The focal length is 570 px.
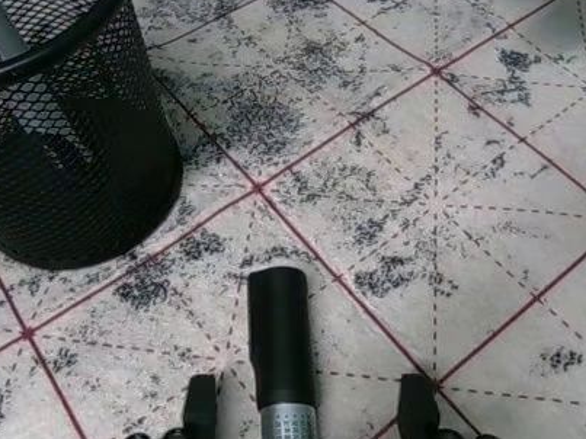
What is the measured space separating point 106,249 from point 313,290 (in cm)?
7.6

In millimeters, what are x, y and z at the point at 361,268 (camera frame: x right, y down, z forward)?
(25, 18, 209)

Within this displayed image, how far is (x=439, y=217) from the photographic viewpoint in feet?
0.718

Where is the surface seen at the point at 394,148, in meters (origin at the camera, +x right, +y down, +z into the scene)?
(0.042, -0.029, 0.236)

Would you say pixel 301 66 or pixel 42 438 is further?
pixel 301 66

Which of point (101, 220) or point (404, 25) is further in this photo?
point (404, 25)

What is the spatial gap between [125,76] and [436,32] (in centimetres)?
16.2

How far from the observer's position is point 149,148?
200mm

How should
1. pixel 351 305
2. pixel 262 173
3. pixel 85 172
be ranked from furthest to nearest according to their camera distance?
pixel 262 173 > pixel 351 305 > pixel 85 172

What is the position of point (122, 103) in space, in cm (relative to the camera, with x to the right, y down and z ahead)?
(-5.3, -3.6, 17.6)

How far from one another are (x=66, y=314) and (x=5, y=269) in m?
0.033

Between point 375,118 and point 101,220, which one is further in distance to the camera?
point 375,118

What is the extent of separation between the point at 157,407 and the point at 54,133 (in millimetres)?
92

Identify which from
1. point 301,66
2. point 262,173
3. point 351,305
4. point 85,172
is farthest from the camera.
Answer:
point 301,66

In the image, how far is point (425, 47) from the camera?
0.267m

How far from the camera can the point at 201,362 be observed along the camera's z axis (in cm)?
19.1

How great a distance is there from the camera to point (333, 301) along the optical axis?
0.202 metres

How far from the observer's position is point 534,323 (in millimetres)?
196

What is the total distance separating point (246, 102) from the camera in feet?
0.829

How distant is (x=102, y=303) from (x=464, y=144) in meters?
0.155

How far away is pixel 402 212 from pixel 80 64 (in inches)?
4.99

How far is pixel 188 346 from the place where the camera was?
0.194 metres

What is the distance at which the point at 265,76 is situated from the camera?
26.1 cm
